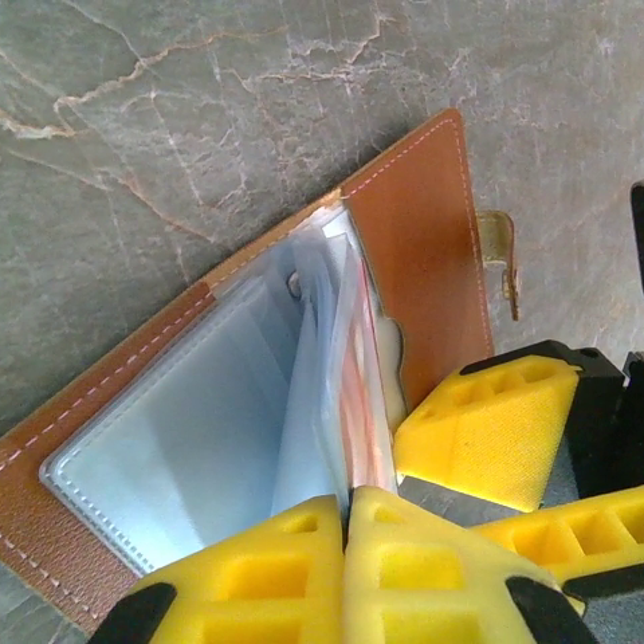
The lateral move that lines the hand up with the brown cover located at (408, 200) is 1.6 cm to the right.
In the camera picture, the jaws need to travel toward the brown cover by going up.
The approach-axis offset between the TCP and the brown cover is 8.5 cm.
